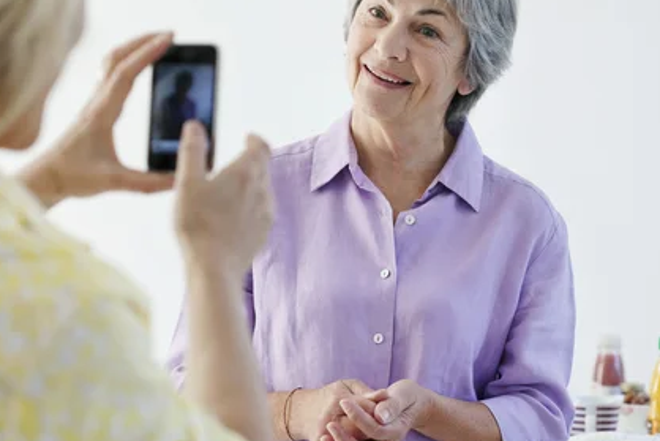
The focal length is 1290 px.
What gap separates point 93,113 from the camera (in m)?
1.23

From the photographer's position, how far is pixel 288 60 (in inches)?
157

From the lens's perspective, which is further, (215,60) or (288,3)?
(288,3)

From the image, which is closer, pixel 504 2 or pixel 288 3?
pixel 504 2

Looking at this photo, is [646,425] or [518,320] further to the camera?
[646,425]

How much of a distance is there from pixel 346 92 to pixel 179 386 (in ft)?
7.79

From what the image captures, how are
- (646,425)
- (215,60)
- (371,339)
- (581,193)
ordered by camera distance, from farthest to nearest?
(581,193) → (646,425) → (371,339) → (215,60)

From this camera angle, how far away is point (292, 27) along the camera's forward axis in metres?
3.99

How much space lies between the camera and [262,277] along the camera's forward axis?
185 cm

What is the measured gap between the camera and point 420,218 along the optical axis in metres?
1.88

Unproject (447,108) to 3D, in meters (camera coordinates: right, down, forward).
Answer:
(0.18, -0.18, 2.02)

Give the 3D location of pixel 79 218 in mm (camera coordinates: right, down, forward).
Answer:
(-774, -5, 4000)

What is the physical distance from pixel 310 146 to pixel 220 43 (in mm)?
2137

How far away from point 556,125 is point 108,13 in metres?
1.42

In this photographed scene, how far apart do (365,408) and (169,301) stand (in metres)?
2.41

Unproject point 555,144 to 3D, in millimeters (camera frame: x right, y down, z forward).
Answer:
(688, -232, 3961)

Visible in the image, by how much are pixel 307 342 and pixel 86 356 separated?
41.5 inches

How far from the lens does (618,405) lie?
276cm

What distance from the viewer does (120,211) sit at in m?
3.98

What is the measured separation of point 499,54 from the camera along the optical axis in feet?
6.56

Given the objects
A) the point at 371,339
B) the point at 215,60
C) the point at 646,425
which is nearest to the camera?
the point at 215,60

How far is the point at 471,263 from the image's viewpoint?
6.05 feet

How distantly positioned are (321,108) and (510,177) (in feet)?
6.84
